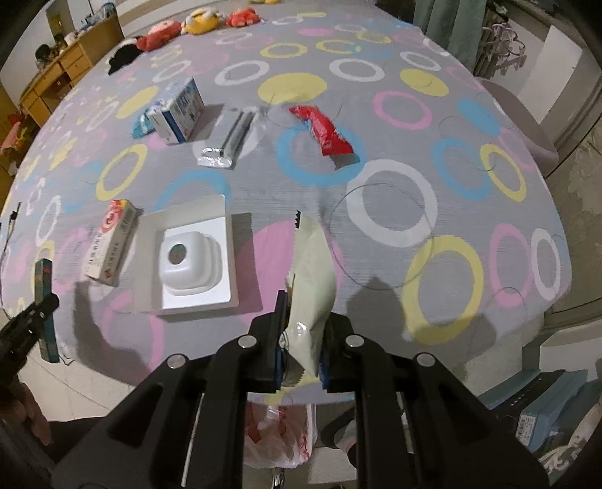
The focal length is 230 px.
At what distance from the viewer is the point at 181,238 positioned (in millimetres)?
188

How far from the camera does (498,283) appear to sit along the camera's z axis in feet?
0.616

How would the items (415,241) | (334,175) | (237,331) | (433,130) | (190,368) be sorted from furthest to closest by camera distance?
(433,130) → (334,175) → (415,241) → (237,331) → (190,368)

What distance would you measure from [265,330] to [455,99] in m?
0.487

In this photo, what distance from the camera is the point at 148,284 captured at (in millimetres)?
197

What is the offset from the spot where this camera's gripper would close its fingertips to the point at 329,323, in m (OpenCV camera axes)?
(0.010, -0.003, -0.039)

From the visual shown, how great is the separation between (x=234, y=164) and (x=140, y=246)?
0.470 feet

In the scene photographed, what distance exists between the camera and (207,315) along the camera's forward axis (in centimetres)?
18.7

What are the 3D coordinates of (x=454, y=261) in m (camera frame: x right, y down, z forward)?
(0.156, 0.020, 0.200)

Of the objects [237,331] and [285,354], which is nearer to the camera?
[285,354]

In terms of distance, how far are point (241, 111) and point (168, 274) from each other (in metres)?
0.229

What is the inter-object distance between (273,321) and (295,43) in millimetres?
589

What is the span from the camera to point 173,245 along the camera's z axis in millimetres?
185

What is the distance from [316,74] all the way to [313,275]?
38.8cm

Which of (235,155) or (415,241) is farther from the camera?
(235,155)

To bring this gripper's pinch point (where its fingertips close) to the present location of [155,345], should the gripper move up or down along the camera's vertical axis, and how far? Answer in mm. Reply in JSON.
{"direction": "down", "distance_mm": 64}

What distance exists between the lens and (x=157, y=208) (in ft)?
0.765

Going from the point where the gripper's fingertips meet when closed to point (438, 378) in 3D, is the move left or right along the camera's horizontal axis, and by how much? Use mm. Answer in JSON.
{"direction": "right", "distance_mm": 42}

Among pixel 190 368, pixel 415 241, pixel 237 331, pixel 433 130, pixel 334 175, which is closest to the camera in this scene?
pixel 190 368

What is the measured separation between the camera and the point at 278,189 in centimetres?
23.5

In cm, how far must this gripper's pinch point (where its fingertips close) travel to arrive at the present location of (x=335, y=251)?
8.7

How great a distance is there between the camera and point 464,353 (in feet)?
0.549

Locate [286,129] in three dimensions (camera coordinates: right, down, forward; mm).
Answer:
(-19, -143, 271)

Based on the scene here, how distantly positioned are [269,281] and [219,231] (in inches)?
2.81

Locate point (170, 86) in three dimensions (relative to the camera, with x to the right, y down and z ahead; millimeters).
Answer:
(-190, -225, 240)

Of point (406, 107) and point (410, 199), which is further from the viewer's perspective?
point (406, 107)

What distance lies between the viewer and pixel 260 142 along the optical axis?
0.865 ft
